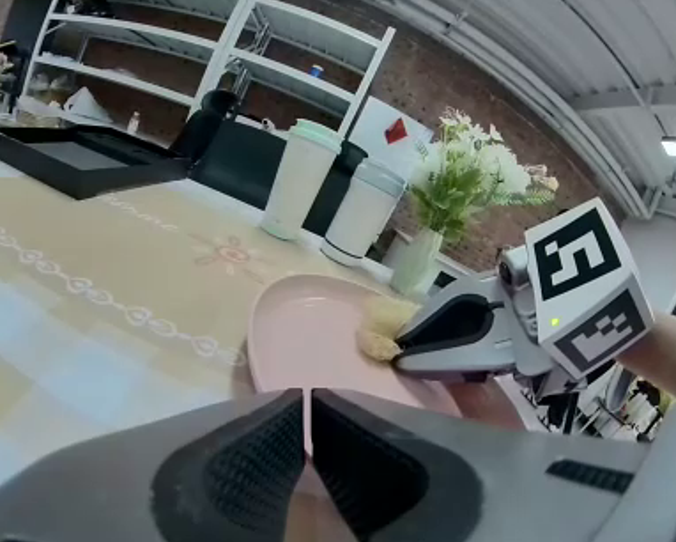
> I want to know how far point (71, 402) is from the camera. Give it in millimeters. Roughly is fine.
around 82 millimeters
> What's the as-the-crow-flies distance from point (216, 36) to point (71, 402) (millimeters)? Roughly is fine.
around 2834 millimeters
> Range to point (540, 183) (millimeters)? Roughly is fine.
around 339 millimeters
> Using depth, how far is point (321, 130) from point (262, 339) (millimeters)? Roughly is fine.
around 329 millimeters
